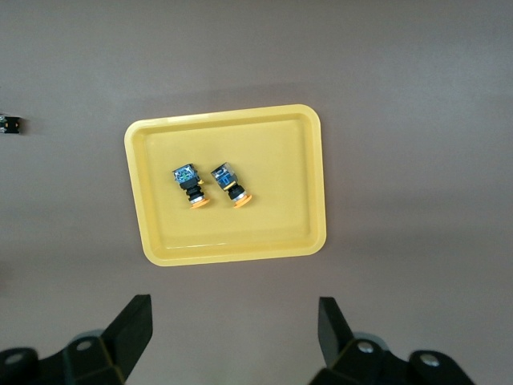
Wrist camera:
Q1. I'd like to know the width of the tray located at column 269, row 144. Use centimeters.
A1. 32.9 cm

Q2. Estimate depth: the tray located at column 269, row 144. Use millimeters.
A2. 548 mm

